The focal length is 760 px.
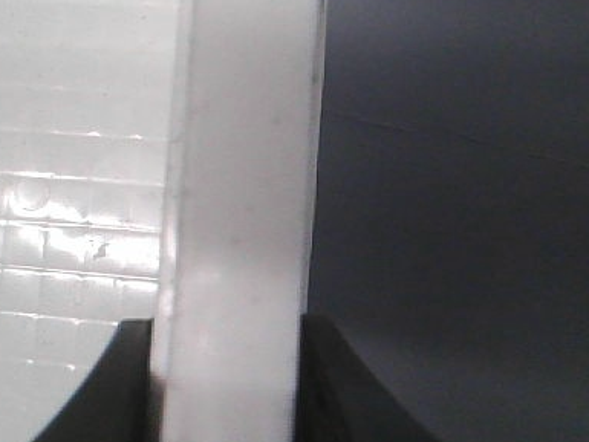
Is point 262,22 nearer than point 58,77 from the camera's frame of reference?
Yes

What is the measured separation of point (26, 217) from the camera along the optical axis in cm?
57.9

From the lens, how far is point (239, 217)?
0.290 feet

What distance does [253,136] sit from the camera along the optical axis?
90 mm

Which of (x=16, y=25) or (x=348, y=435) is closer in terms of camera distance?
(x=348, y=435)

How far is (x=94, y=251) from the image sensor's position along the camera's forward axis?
23.71 inches

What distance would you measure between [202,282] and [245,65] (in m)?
0.026

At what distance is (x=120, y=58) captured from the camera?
0.601 meters

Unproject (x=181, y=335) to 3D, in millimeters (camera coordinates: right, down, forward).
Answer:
(-13, 13, 87)

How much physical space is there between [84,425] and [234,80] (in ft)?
0.142

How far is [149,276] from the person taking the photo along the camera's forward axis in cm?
65.3

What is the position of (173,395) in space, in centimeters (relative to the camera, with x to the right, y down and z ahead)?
(-1.4, 2.0, 8.7)

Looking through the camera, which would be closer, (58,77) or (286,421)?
(286,421)

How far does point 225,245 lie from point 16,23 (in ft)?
1.633

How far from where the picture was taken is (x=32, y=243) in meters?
0.573

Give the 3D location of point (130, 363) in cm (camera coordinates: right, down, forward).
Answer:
(-2.2, 1.9, 10.1)

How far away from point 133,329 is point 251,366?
3.3cm

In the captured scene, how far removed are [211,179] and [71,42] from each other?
494 millimetres

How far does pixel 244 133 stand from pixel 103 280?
1.830 feet

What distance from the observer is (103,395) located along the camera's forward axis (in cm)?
9.2

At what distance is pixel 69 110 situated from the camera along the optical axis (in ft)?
1.845
